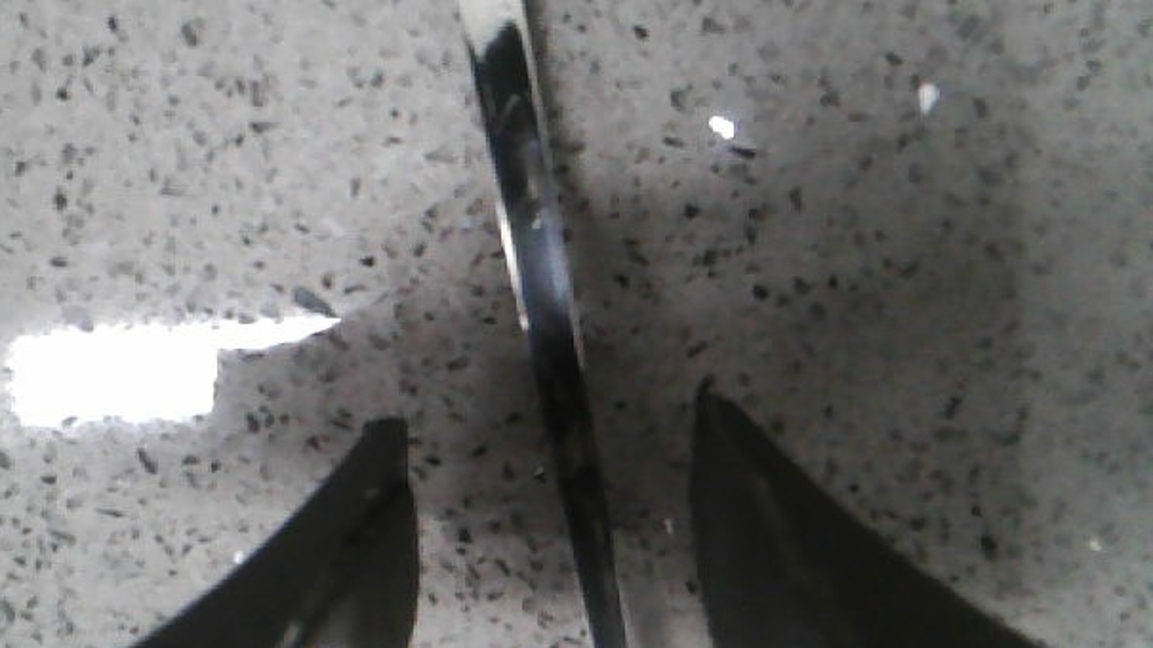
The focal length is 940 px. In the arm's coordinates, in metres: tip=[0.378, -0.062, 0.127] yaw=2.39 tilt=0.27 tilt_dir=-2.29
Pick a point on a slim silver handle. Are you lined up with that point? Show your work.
Slim silver handle: at (526, 265)
Where the gripper would land: (561, 440)
Error right in the image ≈ -0.004 m
Error up in the image ≈ 0.025 m
Image right, in the arm's axes = (cos(yaw), sin(yaw)) = (cos(2.39), sin(2.39)) = (-0.731, 0.683)
Image up, in the arm's axes = (-sin(yaw), cos(yaw)) = (-0.683, -0.731)
Move = error right × image right + error up × image up = -0.004 × (-0.731, 0.683) + 0.025 × (-0.683, -0.731) = (-0.014, -0.021) m
Target = tip + move = (0.378, -0.062) + (-0.014, -0.021) = (0.364, -0.083) m
Length of the move = √((-0.014)² + (-0.021)²) = 0.025 m
Lined up (within 0.02 m)? 0.025 ≥ 0.02, so no
